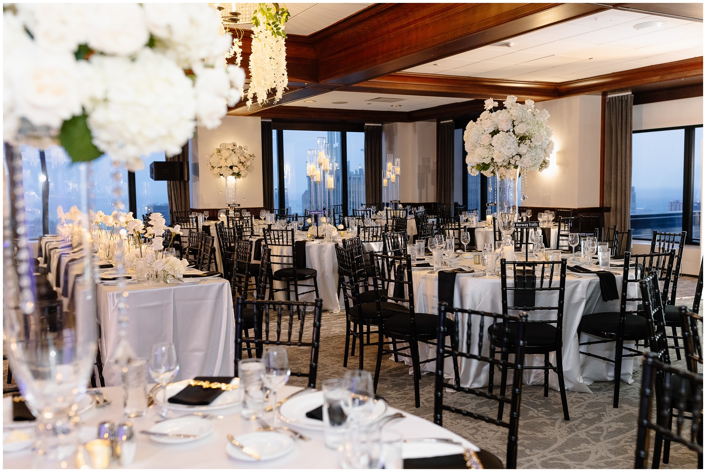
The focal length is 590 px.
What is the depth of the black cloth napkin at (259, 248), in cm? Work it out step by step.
Edges: (259, 237), (256, 260)
True size: about 32.6 cm
Size in pixels = sqrt((259 - 256)^2 + (260 - 237)^2) = 23 px
Distance from the camera = focal length * true size / size in pixels = 590 * 32.6 / 23 = 836.3 cm
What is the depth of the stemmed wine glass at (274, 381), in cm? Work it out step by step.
Edges: (268, 346), (278, 425)
True size: about 23.9 cm
Size in pixels = sqrt((278 - 268)^2 + (425 - 346)^2) = 80 px
Distance from the camera = focal length * true size / size in pixels = 590 * 23.9 / 80 = 176.3 cm
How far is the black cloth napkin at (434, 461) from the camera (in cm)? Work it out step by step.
Edges: (403, 462), (465, 461)
True size: about 16.7 cm
Size in pixels = sqrt((465 - 403)^2 + (462 - 461)^2) = 62 px
Distance from the camera = focal length * true size / size in pixels = 590 * 16.7 / 62 = 158.9 cm
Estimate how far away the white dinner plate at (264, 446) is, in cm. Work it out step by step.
Edges: (226, 446), (293, 446)
True size: about 18.6 cm
Size in pixels = 293 - 226 = 67 px
Distance from the camera = focal length * true size / size in pixels = 590 * 18.6 / 67 = 163.8 cm
